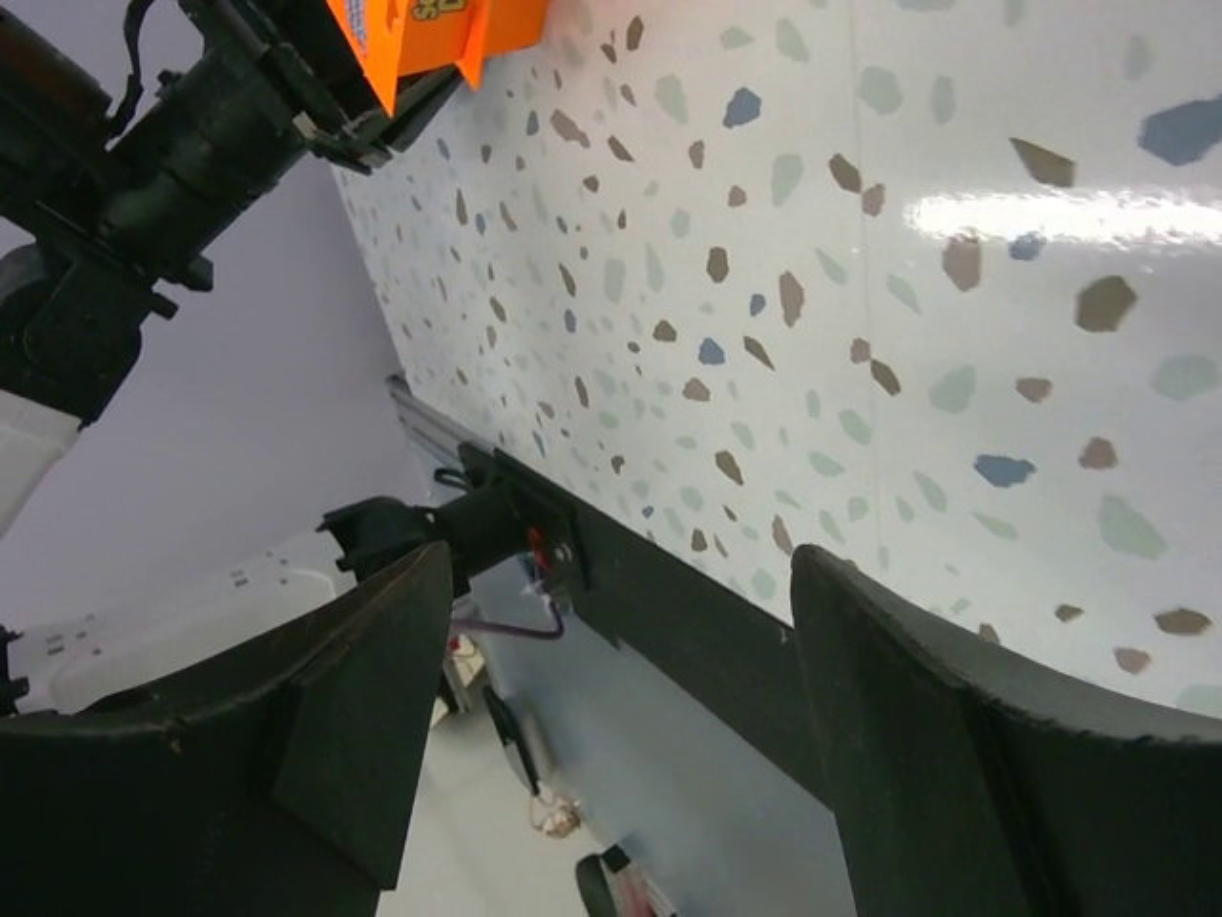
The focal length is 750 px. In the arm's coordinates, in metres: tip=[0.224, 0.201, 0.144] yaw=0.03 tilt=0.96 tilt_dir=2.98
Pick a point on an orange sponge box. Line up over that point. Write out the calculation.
Orange sponge box: at (396, 37)
Where the gripper would land: (1017, 348)
Gap right in the picture ≈ -0.233 m
Gap up in the picture ≈ 0.048 m
Picture right, in the arm's axes = (cos(yaw), sin(yaw)) = (cos(0.03), sin(0.03)) = (1.000, 0.030)
Picture up, in the arm's axes = (-sin(yaw), cos(yaw)) = (-0.030, 1.000)
Move = gap right * picture right + gap up * picture up = -0.233 * (1.000, 0.030) + 0.048 * (-0.030, 1.000) = (-0.234, 0.041) m
Goal = tip + move = (0.224, 0.201) + (-0.234, 0.041) = (-0.010, 0.242) m
Length of the move = sqrt((-0.234)^2 + 0.041^2) = 0.238 m
Lined up already (within 0.02 m)? 0.238 >= 0.02, so no
